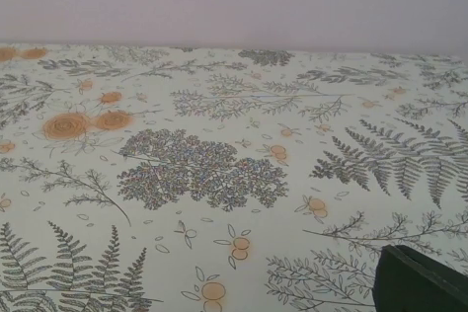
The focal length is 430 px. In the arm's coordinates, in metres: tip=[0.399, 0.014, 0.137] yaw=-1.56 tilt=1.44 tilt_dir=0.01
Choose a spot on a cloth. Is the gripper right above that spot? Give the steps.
Cloth: pixel (197, 167)
Where the gripper would land: below the picture
Error right in the picture ≈ 0.007 m
Error up in the picture ≈ 0.185 m
Picture right, in the arm's axes = (cos(yaw), sin(yaw)) = (cos(-1.56), sin(-1.56)) = (0.011, -1.000)
Picture up, in the arm's axes = (-sin(yaw), cos(yaw)) = (1.000, 0.011)
Move = error right × picture right + error up × picture up = 0.007 × (0.011, -1.000) + 0.185 × (1.000, 0.011) = (0.185, -0.005) m
Goal = tip + move = (0.399, 0.014) + (0.185, -0.005) = (0.584, 0.009) m
Length of the move = √(0.185² + (-0.005)²) = 0.185 m
Lined up (within 0.02 m)? 0.185 ≥ 0.02, so no
